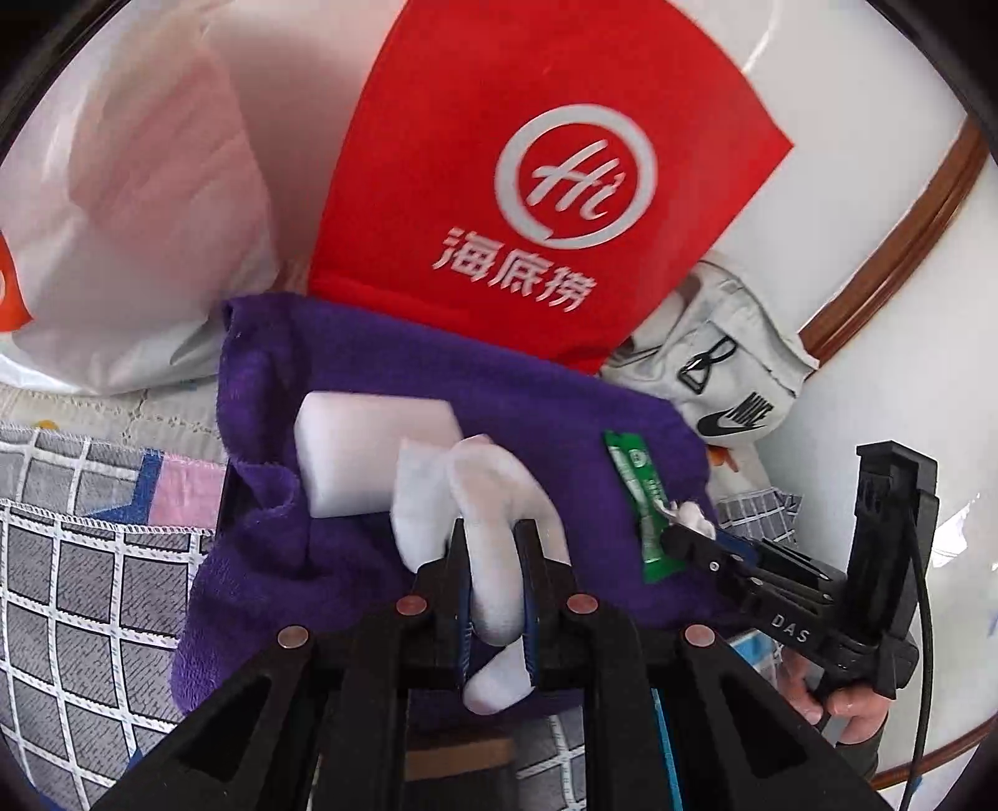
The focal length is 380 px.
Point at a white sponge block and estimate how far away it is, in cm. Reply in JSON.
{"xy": [348, 437], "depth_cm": 15.4}
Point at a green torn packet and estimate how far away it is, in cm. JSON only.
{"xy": [629, 451], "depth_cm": 30.3}
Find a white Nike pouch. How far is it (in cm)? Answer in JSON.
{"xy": [715, 356], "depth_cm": 30.3}
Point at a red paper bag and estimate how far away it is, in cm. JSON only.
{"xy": [538, 165], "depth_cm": 15.0}
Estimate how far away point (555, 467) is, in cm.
25.7
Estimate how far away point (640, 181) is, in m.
0.16
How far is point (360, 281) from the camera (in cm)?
19.6
